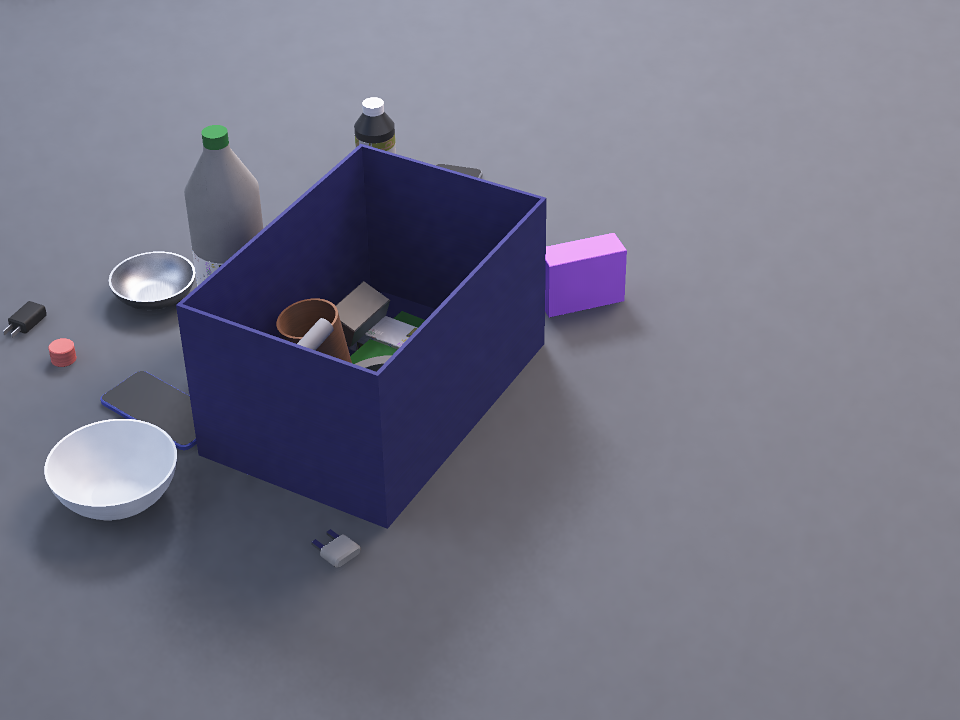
What is the distance between the camera and the phone at x=154, y=406? Measure in cm.
I'd say 211 cm.
which one is more distant the plug at x=337, y=549 or the charger at x=25, y=318
The charger sits farther back.
Determine the distance from the phone at x=154, y=406 to the box at x=584, y=274. Measure in cm.
I'd say 56 cm.
Need depth of the box at x=584, y=274 from the camera. Measure in cm.
223 cm, roughly.
Straight-line distance, point x=615, y=275 to the charger at x=25, y=318? Measure in cm.
It's about 76 cm.
Of the two, point x=475, y=160 and point x=261, y=313, which is closest to the camera?
It's point x=261, y=313.
Give me the depth of point x=411, y=289. Measure in cm.
I'd estimate 226 cm.
